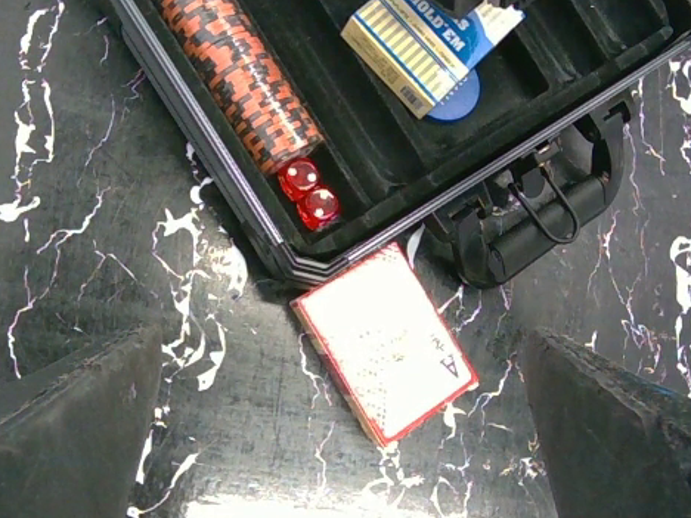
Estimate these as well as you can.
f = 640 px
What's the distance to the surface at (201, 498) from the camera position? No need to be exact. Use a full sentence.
The surface at (201, 498) appears at a camera distance of 0.32 meters.
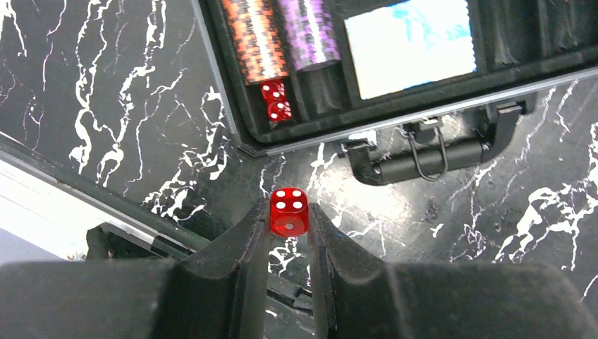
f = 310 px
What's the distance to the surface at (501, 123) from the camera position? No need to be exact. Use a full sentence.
The surface at (501, 123) appears at a camera distance of 0.24 meters.
